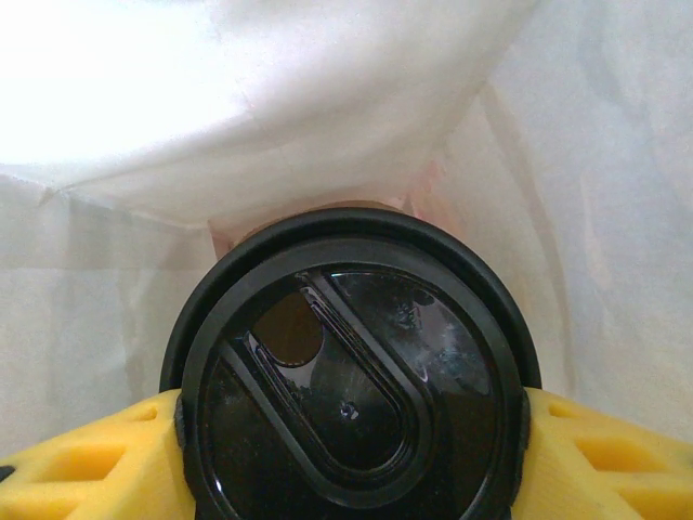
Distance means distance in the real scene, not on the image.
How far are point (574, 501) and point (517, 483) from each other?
0.87 inches

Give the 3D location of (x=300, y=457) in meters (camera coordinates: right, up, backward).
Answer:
(-0.009, -0.037, -0.080)

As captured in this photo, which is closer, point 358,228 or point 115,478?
point 115,478

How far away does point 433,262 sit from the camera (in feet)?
0.271

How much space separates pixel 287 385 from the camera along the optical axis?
0.082m

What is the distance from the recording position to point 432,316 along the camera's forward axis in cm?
8.2

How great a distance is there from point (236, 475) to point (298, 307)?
3.3 centimetres

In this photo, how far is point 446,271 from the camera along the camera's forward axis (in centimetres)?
8.2

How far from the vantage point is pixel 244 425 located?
0.264 feet

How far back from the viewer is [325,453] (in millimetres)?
80

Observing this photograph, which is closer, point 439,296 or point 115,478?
point 115,478

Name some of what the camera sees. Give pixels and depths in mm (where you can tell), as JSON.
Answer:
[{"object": "white paper bag", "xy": [574, 163]}, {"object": "takeout coffee", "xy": [352, 378], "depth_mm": 81}]

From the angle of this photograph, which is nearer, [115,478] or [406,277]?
[115,478]

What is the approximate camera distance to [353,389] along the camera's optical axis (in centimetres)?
8.1

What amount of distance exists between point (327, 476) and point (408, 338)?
30 millimetres

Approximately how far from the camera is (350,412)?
0.081 m

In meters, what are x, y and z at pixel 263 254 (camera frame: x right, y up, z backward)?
(-0.018, 0.001, -0.091)

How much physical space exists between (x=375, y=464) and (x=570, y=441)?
34mm
